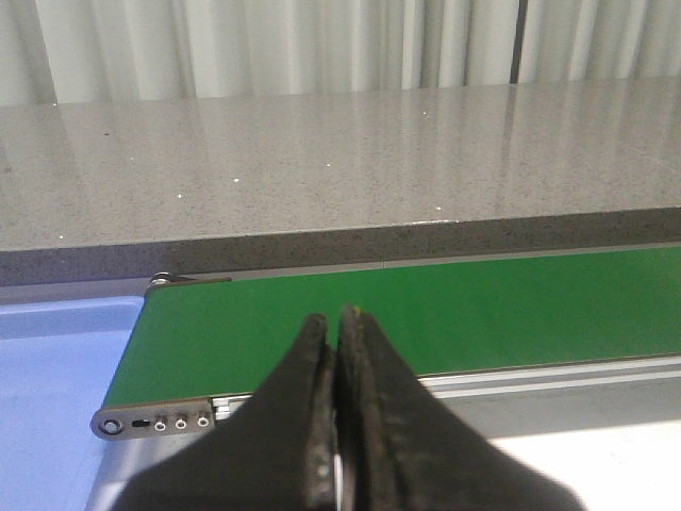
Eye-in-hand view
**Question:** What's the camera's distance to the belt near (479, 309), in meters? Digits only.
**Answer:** 0.443

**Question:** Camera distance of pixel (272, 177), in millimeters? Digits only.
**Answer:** 675

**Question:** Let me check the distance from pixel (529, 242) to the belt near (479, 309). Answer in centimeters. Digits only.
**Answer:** 15.3

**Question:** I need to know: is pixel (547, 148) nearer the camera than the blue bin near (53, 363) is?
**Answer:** no

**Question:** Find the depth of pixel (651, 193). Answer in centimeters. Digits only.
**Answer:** 58.7

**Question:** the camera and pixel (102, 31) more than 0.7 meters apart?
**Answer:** yes

